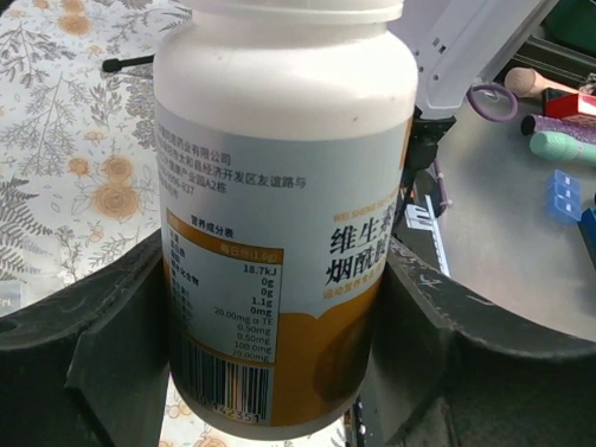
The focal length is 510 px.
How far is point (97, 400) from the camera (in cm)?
7.8
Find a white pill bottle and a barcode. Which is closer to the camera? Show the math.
White pill bottle: at (284, 70), depth ≈ 7.7 cm
Barcode: at (229, 385), depth ≈ 10.4 cm
Comparison: 7.7 < 10.4
Closer to the camera: white pill bottle
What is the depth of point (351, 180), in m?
0.086
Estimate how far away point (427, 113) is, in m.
0.506
